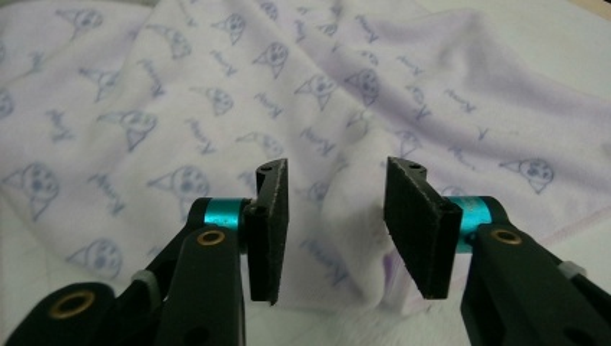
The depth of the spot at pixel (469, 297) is 2.9 inches.
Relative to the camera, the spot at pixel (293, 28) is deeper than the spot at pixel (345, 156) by 3.2 inches.
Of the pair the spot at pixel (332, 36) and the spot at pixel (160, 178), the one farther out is the spot at pixel (332, 36).
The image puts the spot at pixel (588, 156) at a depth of 8.1 inches.
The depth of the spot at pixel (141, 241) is 6.8 inches.
